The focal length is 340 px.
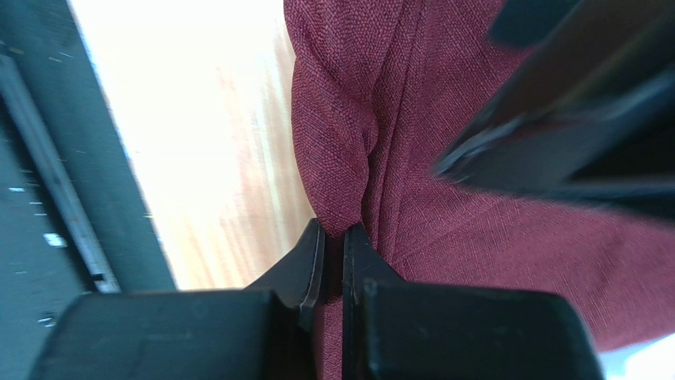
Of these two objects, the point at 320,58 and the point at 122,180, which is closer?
the point at 320,58

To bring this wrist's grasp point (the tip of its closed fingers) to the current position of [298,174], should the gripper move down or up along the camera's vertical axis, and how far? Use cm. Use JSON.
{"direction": "up", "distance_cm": 2.3}

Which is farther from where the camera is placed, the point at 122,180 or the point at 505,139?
the point at 122,180

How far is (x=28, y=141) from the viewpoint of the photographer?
13.7 cm

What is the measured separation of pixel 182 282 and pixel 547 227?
0.185 meters

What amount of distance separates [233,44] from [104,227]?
0.111 m

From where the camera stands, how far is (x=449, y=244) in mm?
168

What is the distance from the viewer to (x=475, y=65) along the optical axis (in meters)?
0.134

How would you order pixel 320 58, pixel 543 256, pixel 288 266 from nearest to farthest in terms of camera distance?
pixel 288 266, pixel 320 58, pixel 543 256

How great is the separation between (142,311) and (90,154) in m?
0.151

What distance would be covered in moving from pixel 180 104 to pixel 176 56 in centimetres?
1.8

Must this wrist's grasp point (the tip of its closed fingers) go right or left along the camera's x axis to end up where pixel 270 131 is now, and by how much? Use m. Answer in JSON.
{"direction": "left", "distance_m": 0.025}

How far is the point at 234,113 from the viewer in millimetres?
137

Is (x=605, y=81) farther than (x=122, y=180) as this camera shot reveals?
No

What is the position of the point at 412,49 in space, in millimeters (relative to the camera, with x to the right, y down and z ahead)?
(30, -53, 128)

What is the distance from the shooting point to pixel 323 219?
0.421ft

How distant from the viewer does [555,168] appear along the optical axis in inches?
2.86

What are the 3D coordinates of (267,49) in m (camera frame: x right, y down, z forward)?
(-0.025, -0.054, 0.130)

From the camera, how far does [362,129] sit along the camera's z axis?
5.08 inches

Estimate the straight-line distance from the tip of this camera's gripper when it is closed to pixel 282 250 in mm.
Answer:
30

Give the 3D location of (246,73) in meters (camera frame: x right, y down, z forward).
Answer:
(-0.034, -0.045, 0.132)

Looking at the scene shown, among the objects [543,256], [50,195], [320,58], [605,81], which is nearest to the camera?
[605,81]

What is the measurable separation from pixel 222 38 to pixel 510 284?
0.617 feet

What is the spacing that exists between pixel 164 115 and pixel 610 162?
14.1cm

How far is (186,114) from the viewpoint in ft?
0.442

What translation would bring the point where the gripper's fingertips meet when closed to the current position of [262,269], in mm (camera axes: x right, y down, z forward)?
(-34, 22, 16)

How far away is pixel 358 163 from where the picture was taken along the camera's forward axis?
0.429 feet
